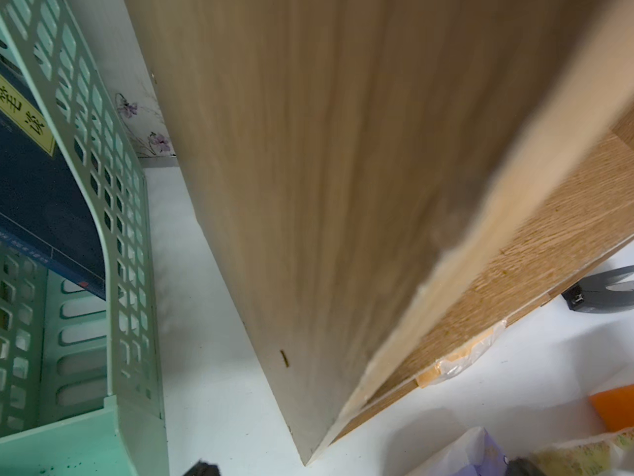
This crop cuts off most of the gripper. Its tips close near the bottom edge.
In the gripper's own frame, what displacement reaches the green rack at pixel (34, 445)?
left by 7.7 inches; down by 3.0 inches; forward by 2.8 inches

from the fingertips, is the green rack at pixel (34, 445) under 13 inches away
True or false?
true

